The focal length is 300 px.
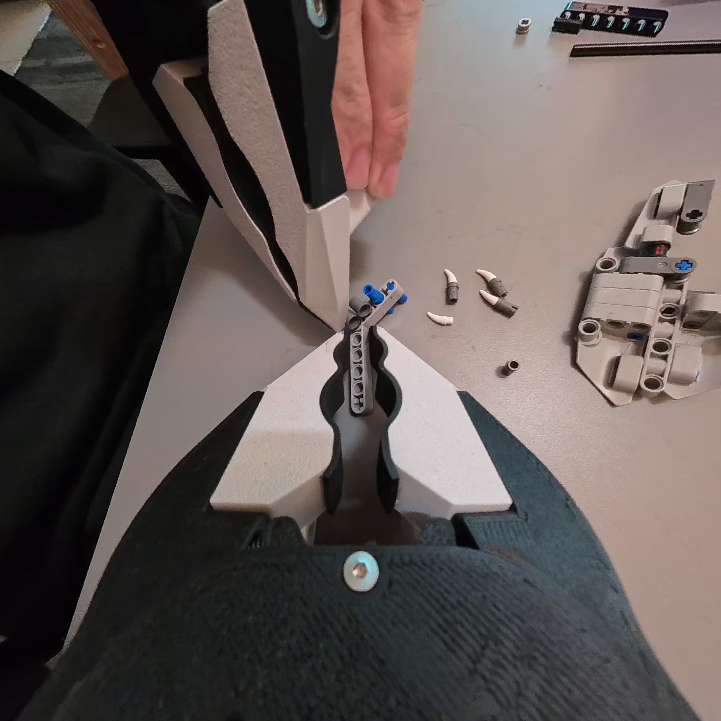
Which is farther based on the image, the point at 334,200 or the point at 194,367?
the point at 194,367

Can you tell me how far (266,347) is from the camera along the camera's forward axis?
0.16 metres

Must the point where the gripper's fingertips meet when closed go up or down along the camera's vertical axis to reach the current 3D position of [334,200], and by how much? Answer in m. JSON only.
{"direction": "up", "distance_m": 0.033}

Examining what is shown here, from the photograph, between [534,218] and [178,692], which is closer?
[178,692]

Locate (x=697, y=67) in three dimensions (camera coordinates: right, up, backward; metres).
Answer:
(0.183, 0.159, -0.164)

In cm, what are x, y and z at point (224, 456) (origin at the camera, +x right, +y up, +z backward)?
(-3.3, -2.3, -7.3)

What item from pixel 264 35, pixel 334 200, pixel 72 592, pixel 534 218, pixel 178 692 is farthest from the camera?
pixel 72 592

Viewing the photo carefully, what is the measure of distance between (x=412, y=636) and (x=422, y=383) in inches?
2.53

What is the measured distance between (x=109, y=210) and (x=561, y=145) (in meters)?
0.28

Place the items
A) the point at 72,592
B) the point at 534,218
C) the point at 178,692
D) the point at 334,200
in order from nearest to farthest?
1. the point at 178,692
2. the point at 334,200
3. the point at 534,218
4. the point at 72,592

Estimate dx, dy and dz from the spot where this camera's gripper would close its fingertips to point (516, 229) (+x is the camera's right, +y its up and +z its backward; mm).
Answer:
(81, 54, -5)

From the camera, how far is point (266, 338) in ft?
0.54

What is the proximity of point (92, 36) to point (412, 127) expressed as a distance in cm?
72.1

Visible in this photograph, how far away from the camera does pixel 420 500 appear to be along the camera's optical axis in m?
0.07

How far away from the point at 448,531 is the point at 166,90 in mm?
146

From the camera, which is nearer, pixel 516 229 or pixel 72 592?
pixel 516 229

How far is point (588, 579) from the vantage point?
0.05 m

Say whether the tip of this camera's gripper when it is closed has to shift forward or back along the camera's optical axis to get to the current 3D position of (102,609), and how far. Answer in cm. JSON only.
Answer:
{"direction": "back", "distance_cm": 10.4}

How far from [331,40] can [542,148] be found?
0.16 metres

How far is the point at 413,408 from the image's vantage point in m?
0.09

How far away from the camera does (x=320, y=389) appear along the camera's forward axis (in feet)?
0.31

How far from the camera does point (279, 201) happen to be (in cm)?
9.2

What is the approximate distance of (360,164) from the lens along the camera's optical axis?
102 millimetres

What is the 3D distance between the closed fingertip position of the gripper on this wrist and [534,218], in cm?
10.9

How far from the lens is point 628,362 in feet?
0.41

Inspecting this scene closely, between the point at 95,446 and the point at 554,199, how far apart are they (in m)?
0.29

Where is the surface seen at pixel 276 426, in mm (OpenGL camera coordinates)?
(-23, -18, -82)
